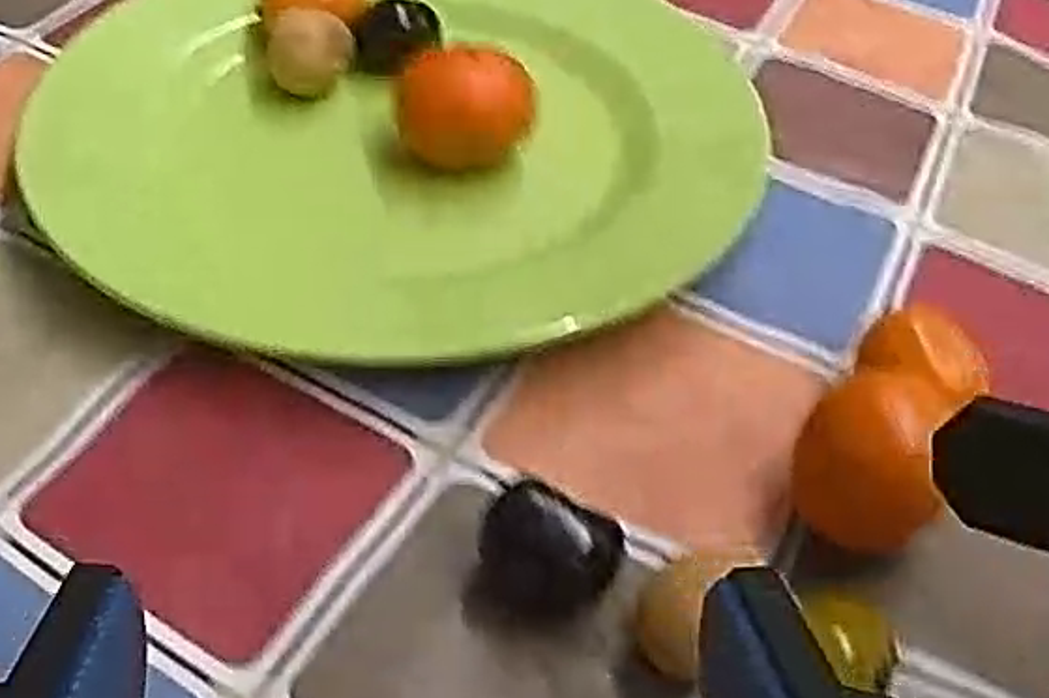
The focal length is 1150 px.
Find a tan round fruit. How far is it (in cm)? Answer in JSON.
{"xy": [304, 40], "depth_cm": 34.4}
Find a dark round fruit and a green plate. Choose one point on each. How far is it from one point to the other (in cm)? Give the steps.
Dark round fruit: at (544, 556), depth: about 21.7 cm
Green plate: at (251, 218), depth: about 31.3 cm
Offset in the image plane: about 10.0 cm
Depth offset = 31.3 - 21.7 = 9.6 cm
Distance = sqrt(offset in the image plane^2 + depth offset^2) = sqrt(10.0^2 + 9.6^2) = 13.9 cm
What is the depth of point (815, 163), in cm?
34.6
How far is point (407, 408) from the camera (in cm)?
26.7
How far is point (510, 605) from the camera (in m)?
0.227
